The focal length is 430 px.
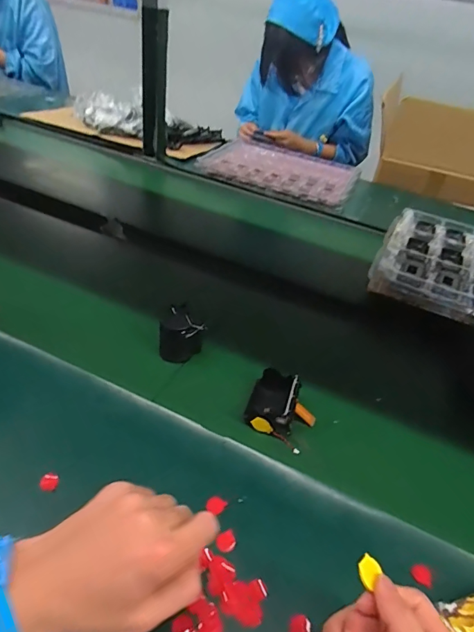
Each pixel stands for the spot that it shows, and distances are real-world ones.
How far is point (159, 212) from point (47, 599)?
0.90 metres

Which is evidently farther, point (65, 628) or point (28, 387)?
point (28, 387)

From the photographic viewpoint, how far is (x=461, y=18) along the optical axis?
1.53 metres

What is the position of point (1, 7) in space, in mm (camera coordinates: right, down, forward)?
(-836, -1091, 1538)

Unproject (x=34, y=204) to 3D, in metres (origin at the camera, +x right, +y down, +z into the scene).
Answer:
(-0.403, -0.222, 0.865)

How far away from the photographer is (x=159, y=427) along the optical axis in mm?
459

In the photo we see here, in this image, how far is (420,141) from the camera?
3.700ft

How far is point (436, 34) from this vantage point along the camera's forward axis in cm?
157.2

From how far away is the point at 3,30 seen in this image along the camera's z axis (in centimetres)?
156.8

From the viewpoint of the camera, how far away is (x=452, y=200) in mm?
1145

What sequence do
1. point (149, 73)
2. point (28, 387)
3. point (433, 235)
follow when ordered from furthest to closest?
point (149, 73)
point (433, 235)
point (28, 387)

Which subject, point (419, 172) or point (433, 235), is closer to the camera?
point (433, 235)

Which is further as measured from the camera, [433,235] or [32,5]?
[32,5]

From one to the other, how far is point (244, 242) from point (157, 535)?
0.84 metres

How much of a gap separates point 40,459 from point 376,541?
33.1cm

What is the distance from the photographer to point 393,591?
0.902 feet

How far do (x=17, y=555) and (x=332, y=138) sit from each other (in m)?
1.36

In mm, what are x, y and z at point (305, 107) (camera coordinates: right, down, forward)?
(211, -641, 1331)

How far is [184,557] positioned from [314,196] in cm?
85.3

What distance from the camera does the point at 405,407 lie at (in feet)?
2.62

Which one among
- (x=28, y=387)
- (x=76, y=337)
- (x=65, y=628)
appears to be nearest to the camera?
(x=65, y=628)

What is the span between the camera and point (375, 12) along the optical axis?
4.869ft

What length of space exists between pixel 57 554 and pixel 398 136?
1.19 meters
